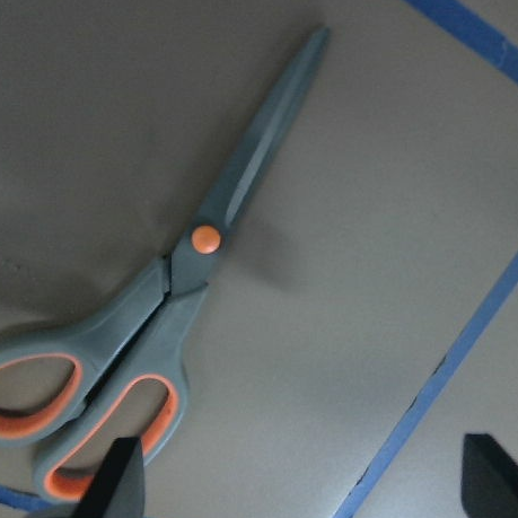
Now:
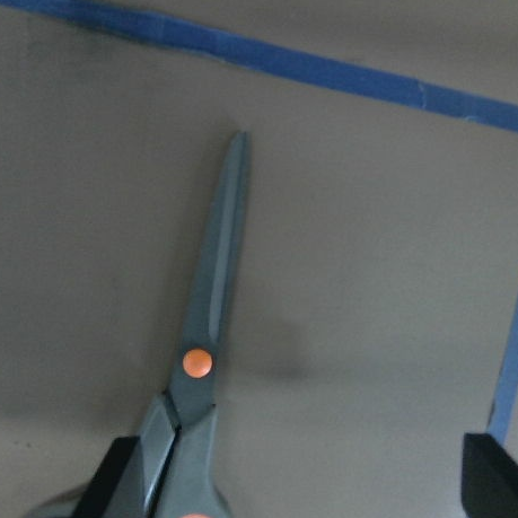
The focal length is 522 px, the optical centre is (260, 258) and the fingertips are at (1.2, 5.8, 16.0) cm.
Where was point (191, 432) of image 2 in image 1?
[178, 301]
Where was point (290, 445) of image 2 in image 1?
[261, 340]
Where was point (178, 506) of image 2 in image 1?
[145, 363]
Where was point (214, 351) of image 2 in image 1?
[225, 233]
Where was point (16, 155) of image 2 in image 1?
out of view
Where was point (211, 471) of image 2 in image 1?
[184, 341]
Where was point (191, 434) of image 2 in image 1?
[177, 303]
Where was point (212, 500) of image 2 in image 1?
[177, 367]
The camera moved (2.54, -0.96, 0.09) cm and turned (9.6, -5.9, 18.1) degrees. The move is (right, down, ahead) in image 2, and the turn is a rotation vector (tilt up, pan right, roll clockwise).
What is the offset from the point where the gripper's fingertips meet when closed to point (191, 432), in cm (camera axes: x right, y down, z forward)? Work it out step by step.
Same point in image 1: (178, 301)
Lens distortion: small
Without the rotation = (178, 301) rotated by (-9.6, 5.9, -18.1) degrees = (262, 405)
Disparity in x = 262 - 191 = 71 px
Pixels from centre = 262 - 260 = 2 px
Depth = (focal length · move right - pixels from centre · move ahead) / disparity = (522 · 2.54 - 2 · 0.09) / 71 = (1325.88 - 0.18) / 71 = 1325.7 / 71 = 18.7 cm
Right of the camera = (x - centre x) · depth / focal length = (191 - 260) · 18.7 / 522 = -2.5 cm
Down from the camera = (y - centre y) · depth / focal length = (432 - 258) · 18.7 / 522 = 6.2 cm
From the fingertips = (right, down, depth) - fingertips = (-2.5, 6.2, 18.7) - (1.2, 5.8, 16.0) = (-3.7, 0.4, 2.7) cm
Between the fingers? no
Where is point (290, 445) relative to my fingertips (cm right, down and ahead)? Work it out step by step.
Same point in image 1: (261, 340)
Lens distortion: small
Without the rotation = (261, 340) rotated by (-9.6, 5.9, -18.1) degrees = (356, 419)
Disparity in x = 356 - 290 = 66 px
Pixels from centre = 356 - 260 = 96 px
Depth = (focal length · move right - pixels from centre · move ahead) / disparity = (522 · 2.54 - 96 · 0.09) / 66 = (1325.88 - 8.64) / 66 = 1317.24 / 66 = 20.0 cm
Right of the camera = (x - centre x) · depth / focal length = (290 - 260) · 20.0 / 522 = 1.1 cm
Down from the camera = (y - centre y) · depth / focal length = (445 - 258) · 20.0 / 522 = 7.2 cm
From the fingertips = (right, down, depth) - fingertips = (1.1, 7.2, 20.0) - (1.2, 5.8, 16.0) = (-0.1, 1.4, 4.0) cm
Between the fingers? no
